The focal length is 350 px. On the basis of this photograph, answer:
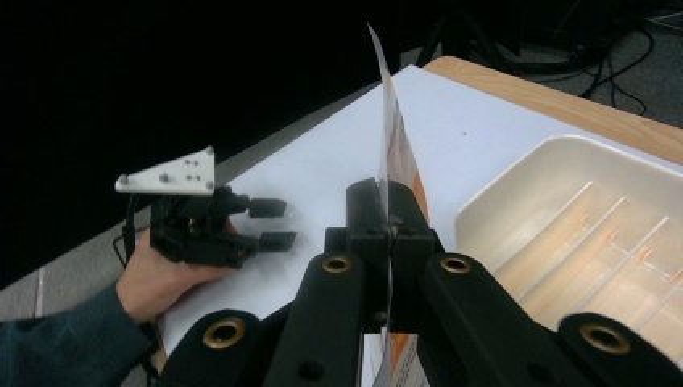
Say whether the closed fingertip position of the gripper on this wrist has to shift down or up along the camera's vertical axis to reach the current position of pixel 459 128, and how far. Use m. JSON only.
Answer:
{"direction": "up", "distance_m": 0.091}

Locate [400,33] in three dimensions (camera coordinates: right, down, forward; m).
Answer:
(0.249, -0.671, 1.466)

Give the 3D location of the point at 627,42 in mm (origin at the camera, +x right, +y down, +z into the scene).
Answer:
(1206, -632, 1463)

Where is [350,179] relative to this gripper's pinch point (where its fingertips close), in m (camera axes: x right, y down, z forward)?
(0.003, -0.023, 0.334)

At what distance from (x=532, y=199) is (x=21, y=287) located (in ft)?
5.702

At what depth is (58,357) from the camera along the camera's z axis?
30.5cm

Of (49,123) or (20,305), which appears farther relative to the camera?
(20,305)

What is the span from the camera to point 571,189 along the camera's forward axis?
1.007 ft

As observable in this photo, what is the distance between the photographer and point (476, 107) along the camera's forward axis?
0.477m

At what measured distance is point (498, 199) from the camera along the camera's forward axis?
28.8 centimetres

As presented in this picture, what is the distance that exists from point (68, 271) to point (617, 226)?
164.6 cm

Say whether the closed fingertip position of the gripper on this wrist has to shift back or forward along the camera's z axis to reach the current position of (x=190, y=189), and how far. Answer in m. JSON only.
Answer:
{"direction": "forward", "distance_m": 0.177}

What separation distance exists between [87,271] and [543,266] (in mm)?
1505

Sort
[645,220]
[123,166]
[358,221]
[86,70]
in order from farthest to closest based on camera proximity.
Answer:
[123,166], [86,70], [645,220], [358,221]

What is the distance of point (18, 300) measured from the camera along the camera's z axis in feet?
4.172

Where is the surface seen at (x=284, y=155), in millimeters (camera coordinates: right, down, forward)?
(-83, -55, 513)

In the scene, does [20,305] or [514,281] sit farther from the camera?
[20,305]

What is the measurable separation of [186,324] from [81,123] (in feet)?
3.362

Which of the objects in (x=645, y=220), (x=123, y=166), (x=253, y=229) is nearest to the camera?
(x=645, y=220)

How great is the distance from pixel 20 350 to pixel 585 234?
19.08 inches

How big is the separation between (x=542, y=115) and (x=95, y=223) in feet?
4.744

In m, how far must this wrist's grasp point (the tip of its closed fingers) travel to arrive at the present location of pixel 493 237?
0.246

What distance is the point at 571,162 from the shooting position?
29.0 centimetres

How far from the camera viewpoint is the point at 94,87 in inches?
41.09

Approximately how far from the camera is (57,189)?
1.147m

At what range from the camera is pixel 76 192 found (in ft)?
3.881

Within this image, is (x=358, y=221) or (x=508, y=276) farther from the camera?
(x=508, y=276)
